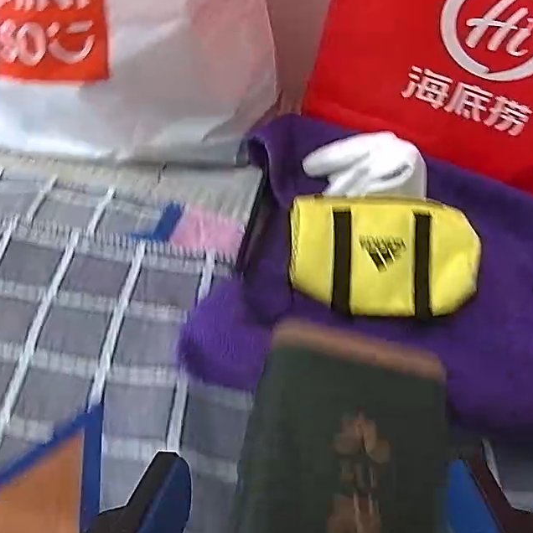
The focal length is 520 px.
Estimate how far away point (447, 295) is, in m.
0.293
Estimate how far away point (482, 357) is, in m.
0.307
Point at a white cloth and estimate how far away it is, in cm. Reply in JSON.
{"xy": [369, 165], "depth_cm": 32.7}
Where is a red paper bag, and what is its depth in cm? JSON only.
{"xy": [487, 10], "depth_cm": 28.1}
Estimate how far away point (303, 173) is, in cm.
35.8
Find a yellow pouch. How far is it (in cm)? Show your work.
Position in the image: (382, 261)
Opposite edges: (290, 256), (480, 259)
Apparent span = sqrt((480 - 290)**2 + (259 - 256)**2) = 190 px
Physical span ~ 11.2 cm
Distance = focal length * physical span / apparent span = 520 * 11.2 / 190 = 30.7 cm
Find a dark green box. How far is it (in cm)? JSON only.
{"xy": [344, 488], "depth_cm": 17.4}
